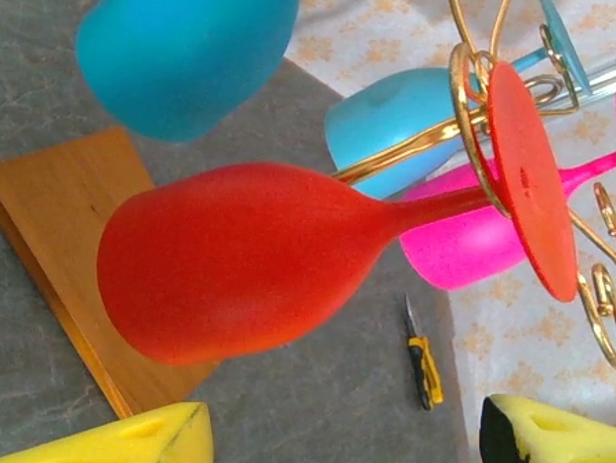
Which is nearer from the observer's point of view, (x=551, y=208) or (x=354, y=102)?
(x=551, y=208)

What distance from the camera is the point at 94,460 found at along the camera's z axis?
0.244ft

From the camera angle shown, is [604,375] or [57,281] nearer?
[57,281]

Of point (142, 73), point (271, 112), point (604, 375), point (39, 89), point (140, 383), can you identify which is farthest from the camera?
point (604, 375)

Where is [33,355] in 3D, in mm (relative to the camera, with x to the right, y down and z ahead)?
(-182, 83, 373)

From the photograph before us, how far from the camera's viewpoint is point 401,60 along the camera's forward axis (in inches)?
29.21

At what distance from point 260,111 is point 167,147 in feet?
0.52

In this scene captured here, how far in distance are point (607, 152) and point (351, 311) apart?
0.46 m

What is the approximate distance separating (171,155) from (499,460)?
1.557ft

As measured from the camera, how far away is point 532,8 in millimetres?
661

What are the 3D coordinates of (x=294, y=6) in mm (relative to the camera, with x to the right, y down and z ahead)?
(-6, -100, 240)

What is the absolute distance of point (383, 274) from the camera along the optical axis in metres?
0.75

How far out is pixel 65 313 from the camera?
0.38 meters

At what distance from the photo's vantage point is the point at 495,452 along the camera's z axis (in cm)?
8.4

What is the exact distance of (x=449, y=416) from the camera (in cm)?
78.8

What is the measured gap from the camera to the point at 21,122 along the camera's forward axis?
412mm

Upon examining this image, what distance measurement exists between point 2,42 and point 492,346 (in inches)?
29.28
